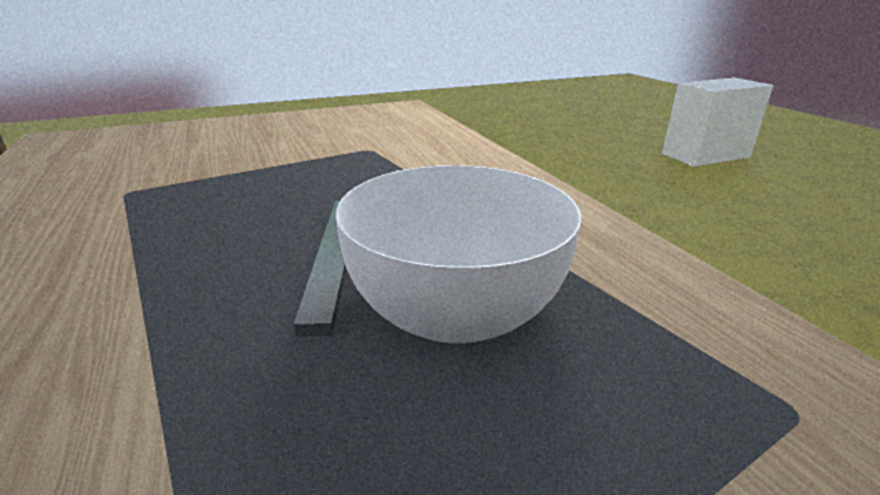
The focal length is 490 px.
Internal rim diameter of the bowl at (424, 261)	15.3 centimetres
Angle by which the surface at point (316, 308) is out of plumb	90°
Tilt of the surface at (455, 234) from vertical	33°
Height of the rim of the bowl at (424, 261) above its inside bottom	7.2 centimetres
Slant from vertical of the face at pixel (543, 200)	3°
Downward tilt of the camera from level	29°
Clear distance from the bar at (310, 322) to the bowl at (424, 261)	2.1 centimetres
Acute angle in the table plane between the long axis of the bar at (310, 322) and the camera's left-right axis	87°
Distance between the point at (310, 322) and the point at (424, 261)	11.0 centimetres
